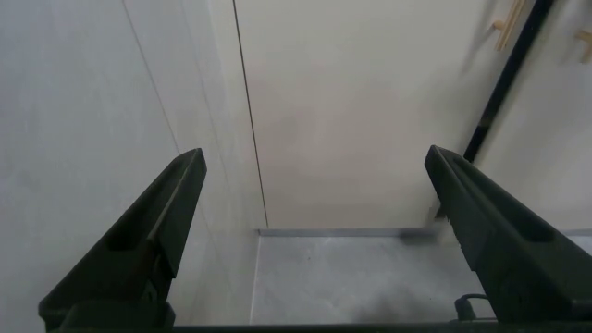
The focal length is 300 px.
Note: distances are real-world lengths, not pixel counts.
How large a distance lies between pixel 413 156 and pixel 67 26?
1.802 feet

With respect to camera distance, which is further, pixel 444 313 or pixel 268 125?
pixel 444 313

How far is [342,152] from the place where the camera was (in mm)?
571

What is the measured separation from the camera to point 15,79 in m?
0.134

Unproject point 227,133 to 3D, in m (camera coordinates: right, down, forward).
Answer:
(-0.109, -0.057, 0.477)

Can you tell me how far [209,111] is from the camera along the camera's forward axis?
1.276 ft

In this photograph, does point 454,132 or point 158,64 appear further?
point 454,132

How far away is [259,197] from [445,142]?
39.0 cm

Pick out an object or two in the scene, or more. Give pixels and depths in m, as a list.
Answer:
- closed door (361,111): 0.508 m
- grey floor (351,277): 0.767 m

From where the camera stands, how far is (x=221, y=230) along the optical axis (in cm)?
45.8

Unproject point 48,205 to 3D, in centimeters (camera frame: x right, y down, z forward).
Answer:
(-12.9, 1.9, 15.5)

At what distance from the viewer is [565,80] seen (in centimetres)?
47.0

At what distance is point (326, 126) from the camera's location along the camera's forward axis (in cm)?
52.9

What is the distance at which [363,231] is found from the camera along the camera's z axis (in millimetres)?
848

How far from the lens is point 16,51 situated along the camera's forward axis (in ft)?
0.438

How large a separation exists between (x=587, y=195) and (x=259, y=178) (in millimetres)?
732

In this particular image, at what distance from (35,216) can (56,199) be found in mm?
13

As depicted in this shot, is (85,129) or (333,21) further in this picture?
(333,21)
